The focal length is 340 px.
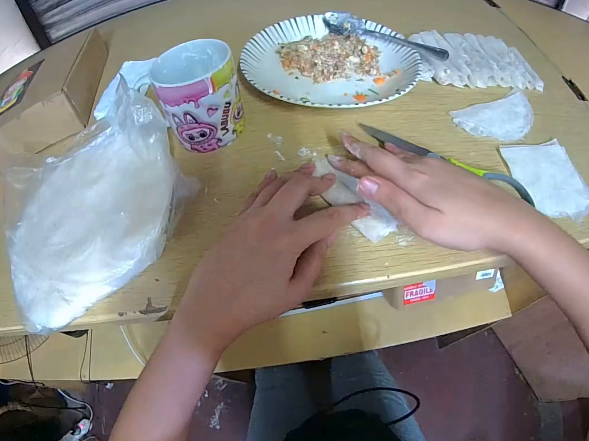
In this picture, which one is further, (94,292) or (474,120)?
(474,120)

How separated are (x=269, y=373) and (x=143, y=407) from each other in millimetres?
512

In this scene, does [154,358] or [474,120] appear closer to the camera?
[154,358]

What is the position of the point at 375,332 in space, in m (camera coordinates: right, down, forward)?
(0.178, 0.243, 0.700)

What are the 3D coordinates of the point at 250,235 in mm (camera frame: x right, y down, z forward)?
(-32, 11, 242)

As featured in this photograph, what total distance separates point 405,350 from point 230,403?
28.08 inches

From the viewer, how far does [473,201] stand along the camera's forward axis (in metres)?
0.226

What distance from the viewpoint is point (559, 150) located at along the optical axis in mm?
331

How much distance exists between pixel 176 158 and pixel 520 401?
147.3cm

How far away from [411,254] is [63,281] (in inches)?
12.55

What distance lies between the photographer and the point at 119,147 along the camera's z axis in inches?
13.53

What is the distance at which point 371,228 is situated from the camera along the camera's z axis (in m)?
0.280

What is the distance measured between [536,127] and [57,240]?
576 mm

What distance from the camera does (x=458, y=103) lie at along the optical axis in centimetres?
37.3

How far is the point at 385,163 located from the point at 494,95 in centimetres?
26.0

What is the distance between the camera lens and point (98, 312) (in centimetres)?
26.5

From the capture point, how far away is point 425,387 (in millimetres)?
1132

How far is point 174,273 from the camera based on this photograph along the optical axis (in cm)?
28.5

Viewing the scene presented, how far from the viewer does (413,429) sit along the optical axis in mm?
513

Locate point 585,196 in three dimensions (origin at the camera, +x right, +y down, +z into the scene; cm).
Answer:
(34.6, -4.3, 29.7)
